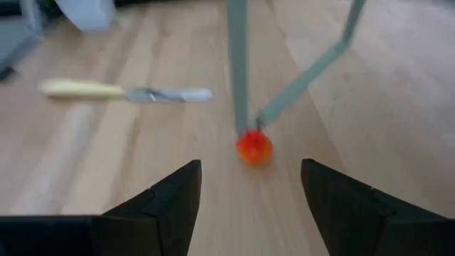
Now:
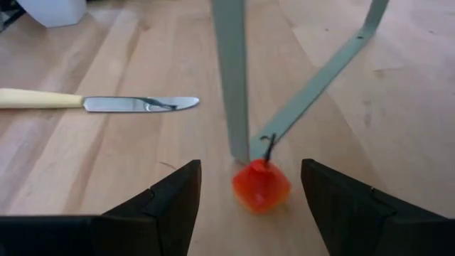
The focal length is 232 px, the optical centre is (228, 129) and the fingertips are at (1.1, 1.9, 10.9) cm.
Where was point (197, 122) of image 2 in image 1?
[211, 109]
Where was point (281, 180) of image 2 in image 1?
[267, 142]
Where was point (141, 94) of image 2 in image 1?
[167, 86]
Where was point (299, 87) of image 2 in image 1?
[287, 85]
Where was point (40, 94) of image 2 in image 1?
[91, 87]
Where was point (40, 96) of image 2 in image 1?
[91, 88]
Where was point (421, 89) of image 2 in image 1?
[375, 90]
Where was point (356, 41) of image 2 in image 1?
[333, 52]
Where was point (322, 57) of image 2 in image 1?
[306, 63]
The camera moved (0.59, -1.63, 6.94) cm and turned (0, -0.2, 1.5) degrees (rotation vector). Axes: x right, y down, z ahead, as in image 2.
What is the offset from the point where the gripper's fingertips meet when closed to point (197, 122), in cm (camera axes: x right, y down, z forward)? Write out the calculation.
Match in image 1: (211, 109)
Lens distortion: small
Corrected for the turn = (211, 109) rotated by (0, 0.2, -1.5) degrees = (211, 109)
Parallax in x = 211 - 197 = 14 px
Pixels from centre = 211 - 228 = -17 px
Depth = (focal length × move right - pixels from centre × move ahead) / parallax = (232 × 0.59 - (-17) × 6.94) / 14 = (136.88 - (-117.98)) / 14 = 254.86 / 14 = 18.2 cm
Right of the camera = (x - centre x) × depth / focal length = (197 - 228) × 18.2 / 232 = -2.4 cm
Down from the camera = (y - centre y) × depth / focal length = (122 - 129) × 18.2 / 232 = -0.5 cm
Offset = (right, down, depth) - fingertips = (-2.4, -0.5, 18.2) - (1.1, 1.9, 10.9) = (-3.5, -2.4, 7.3) cm
If I closed now, would that point be between the fingertips? no
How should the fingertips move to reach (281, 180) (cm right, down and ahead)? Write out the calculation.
Match in image 1: (267, 142)
Lens distortion: small
Corrected for the turn = (267, 142) rotated by (0, 0.2, -1.5) degrees = (268, 141)
Parallax in y = 141 - 180 = -39 px
Pixels from centre = 141 - 129 = 12 px
Depth = (focal length × move down - pixels from centre × move ahead) / parallax = (232 × (-1.63) - 12 × 6.94) / (-39) = (-378.16 - 83.28) / (-39) = -461.44 / (-39) = 11.8 cm
Right of the camera = (x - centre x) × depth / focal length = (281 - 228) × 11.8 / 232 = 2.7 cm
Down from the camera = (y - centre y) × depth / focal length = (180 - 129) × 11.8 / 232 = 2.6 cm
Offset = (right, down, depth) - fingertips = (2.7, 2.6, 11.8) - (1.1, 1.9, 10.9) = (1.6, 0.7, 0.9) cm
If I closed now, would that point be between the fingertips? maybe
